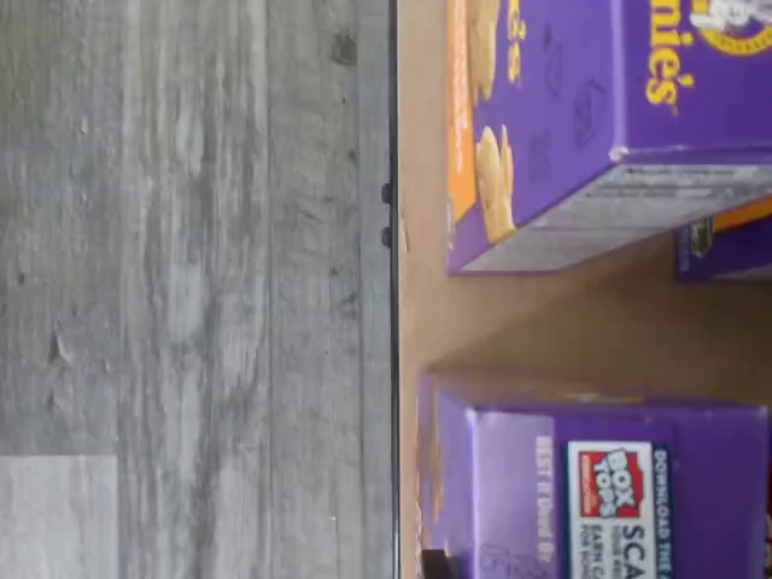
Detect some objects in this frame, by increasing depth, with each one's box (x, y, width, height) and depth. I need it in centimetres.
- purple cracker box: [448, 0, 324, 273]; 13.6 cm
- purple cracker box: [677, 217, 95, 65]; 26.8 cm

